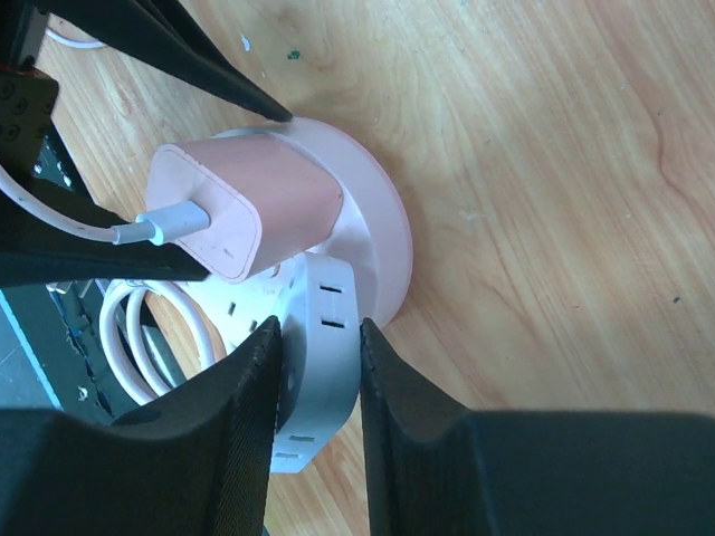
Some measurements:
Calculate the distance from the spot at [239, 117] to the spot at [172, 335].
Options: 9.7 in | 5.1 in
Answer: 5.1 in
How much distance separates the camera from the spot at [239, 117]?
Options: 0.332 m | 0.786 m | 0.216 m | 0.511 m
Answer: 0.216 m
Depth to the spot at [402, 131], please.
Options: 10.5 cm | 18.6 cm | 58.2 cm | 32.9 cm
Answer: 18.6 cm
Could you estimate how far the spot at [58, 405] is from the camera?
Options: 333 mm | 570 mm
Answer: 333 mm
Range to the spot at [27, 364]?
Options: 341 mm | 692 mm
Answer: 341 mm
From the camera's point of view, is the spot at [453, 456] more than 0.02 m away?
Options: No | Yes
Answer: Yes
